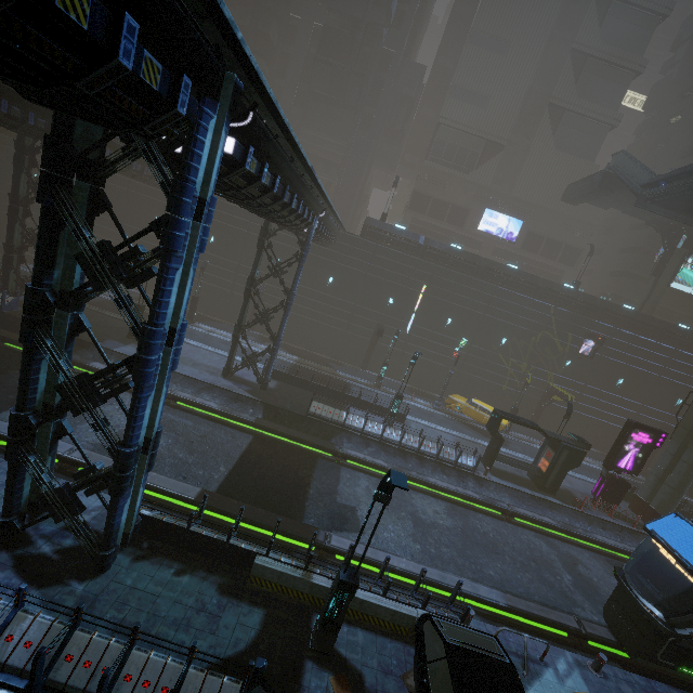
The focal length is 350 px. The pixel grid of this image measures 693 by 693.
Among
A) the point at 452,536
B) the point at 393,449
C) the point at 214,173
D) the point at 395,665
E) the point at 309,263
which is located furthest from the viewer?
the point at 309,263

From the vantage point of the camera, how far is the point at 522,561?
16516 mm

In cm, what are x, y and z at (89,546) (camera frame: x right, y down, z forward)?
(-648, 504, 873)

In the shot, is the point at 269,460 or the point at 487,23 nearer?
the point at 269,460

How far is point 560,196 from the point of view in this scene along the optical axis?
4447 cm

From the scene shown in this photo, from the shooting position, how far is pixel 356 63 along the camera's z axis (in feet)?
131

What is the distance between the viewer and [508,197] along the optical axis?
148ft

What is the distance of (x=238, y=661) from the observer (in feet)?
26.3

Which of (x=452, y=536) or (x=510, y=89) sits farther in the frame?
(x=510, y=89)

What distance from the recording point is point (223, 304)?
34.9 meters

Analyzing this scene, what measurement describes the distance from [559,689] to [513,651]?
1289mm

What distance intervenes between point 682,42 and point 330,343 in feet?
218

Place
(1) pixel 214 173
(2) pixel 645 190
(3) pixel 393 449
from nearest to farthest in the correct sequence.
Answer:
1. (1) pixel 214 173
2. (3) pixel 393 449
3. (2) pixel 645 190

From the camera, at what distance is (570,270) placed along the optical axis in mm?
46156

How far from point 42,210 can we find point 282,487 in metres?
13.1

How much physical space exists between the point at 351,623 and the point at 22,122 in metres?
26.5

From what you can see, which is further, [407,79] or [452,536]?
[407,79]

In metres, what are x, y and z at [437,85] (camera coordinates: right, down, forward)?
(11.97, -34.20, 45.31)

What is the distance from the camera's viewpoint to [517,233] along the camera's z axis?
45438 mm

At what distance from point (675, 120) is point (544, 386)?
42665mm

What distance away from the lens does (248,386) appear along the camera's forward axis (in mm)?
22297

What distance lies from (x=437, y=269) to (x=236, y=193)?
25.2m

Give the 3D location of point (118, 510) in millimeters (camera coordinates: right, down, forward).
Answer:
(-5576, 4013, 8477)
